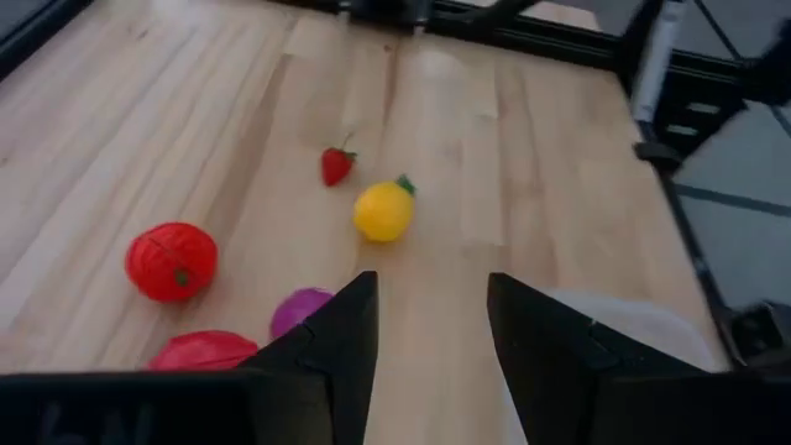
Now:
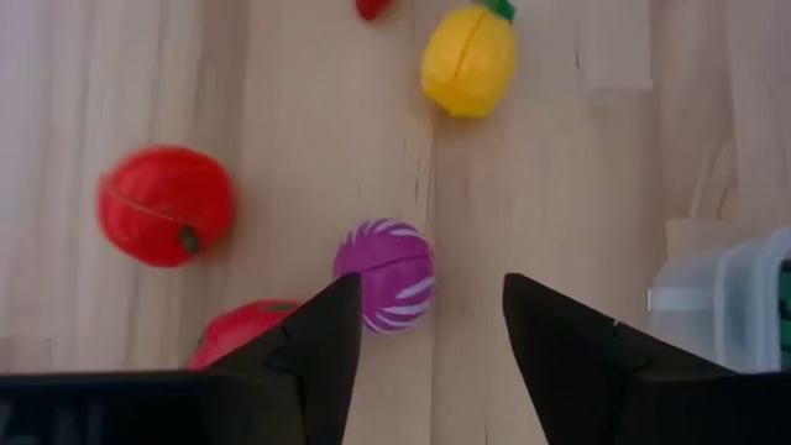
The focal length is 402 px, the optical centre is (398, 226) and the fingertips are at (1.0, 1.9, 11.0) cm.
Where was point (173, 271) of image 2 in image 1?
[157, 305]
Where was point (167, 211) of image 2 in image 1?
[177, 255]
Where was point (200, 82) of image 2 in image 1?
[215, 203]
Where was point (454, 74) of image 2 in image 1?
[371, 212]
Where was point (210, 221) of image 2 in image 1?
[201, 269]
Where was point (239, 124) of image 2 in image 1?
[232, 229]
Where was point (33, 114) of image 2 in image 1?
[99, 203]
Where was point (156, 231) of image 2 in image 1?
[164, 267]
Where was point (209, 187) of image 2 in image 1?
[207, 249]
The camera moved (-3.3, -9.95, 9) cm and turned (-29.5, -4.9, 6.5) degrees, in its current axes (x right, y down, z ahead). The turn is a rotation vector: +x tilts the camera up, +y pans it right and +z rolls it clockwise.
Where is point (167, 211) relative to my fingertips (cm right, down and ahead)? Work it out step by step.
Match in image 1: (177, 255)
Lens distortion: small
Without the rotation = (177, 255) rotated by (29.5, 4.9, -6.5) degrees = (197, 65)
Shift in y = 65 - 211 = -146 px
Pixels from centre = 65 - 226 = -161 px
Depth = (focal length × move down - pixels from centre × move ahead) / shift = (402 × (-9.95) - (-161) × 9) / (-146) = (-3999.9 - (-1449)) / (-146) = -2550.9 / (-146) = 17.5 cm
Right of the camera ≈ -10.2 cm
Down from the camera ≈ -0.6 cm
From the fingertips = (right, down, depth) - fingertips = (-10.2, -0.6, 17.5) - (1.0, 1.9, 11.0) = (-11.2, -2.5, 6.5) cm
Between the fingers? no
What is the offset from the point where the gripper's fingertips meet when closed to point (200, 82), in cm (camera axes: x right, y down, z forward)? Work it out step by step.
Match in image 1: (215, 203)
Lens distortion: small
Without the rotation = (215, 203) rotated by (29.5, 4.9, -6.5) degrees = (215, -3)
Shift in y = -3 - 82 = -85 px
Pixels from centre = -3 - 226 = -229 px
Depth = (focal length × move down - pixels from centre × move ahead) / shift = (402 × (-9.95) - (-229) × 9) / (-85) = (-3999.9 - (-2061)) / (-85) = -1938.9 / (-85) = 22.8 cm
Right of the camera ≈ -11.3 cm
Down from the camera ≈ -8.3 cm
From the fingertips = (right, down, depth) - fingertips = (-11.3, -8.3, 22.8) - (1.0, 1.9, 11.0) = (-12.3, -10.2, 11.8) cm
Between the fingers? no
